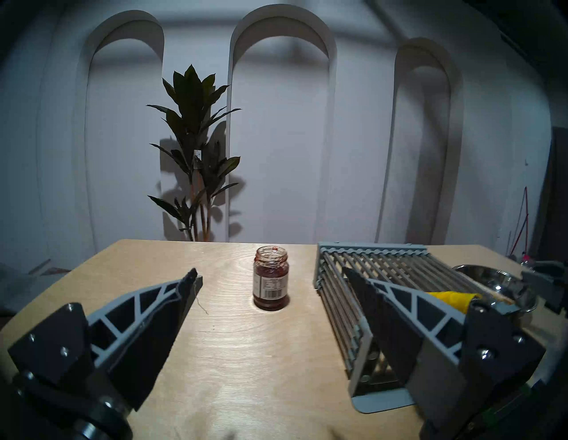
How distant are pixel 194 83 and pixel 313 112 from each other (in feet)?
3.197

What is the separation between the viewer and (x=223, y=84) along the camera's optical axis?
4.788 ft

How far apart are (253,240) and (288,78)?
1412mm

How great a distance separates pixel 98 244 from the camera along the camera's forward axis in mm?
1838

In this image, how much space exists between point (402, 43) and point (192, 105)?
174.2 centimetres

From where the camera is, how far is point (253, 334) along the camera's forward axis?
0.289 meters

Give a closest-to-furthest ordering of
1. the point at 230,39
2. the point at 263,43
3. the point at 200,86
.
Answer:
the point at 200,86
the point at 230,39
the point at 263,43

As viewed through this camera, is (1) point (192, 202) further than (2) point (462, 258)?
Yes

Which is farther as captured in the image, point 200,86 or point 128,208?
point 128,208

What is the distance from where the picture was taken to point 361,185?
5.738 ft

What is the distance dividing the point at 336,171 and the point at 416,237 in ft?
3.962

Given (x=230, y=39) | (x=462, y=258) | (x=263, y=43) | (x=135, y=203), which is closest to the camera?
(x=462, y=258)

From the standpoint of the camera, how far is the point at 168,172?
1573 mm

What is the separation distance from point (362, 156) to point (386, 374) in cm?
171.6

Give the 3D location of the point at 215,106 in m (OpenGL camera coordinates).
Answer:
(-0.459, 0.806, -1.486)

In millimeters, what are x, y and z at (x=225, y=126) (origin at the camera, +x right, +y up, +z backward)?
(-388, 668, -1528)

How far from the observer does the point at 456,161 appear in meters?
1.817

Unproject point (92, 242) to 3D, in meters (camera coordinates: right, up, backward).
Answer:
(-1.772, -0.223, -1.809)

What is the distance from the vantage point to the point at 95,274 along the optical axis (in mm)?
390

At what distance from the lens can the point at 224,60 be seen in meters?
1.416

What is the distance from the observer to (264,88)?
166.9 cm

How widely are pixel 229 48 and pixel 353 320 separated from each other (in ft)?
6.021
